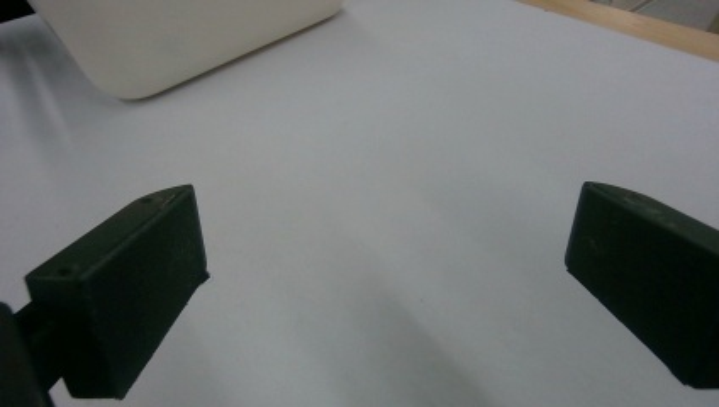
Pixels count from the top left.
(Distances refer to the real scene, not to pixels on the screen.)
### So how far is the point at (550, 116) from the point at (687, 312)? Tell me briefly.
213mm or so.

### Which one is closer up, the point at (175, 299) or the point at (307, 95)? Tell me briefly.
The closer one is the point at (175, 299).

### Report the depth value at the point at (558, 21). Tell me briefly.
Roughly 341mm from the viewpoint.

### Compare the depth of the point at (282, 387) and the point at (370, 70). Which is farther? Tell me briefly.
It's the point at (370, 70).

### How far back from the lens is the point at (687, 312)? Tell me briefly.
Approximately 65mm.

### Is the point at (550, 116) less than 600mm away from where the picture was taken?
Yes

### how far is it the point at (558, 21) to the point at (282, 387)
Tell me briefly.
Best guess: 380mm.

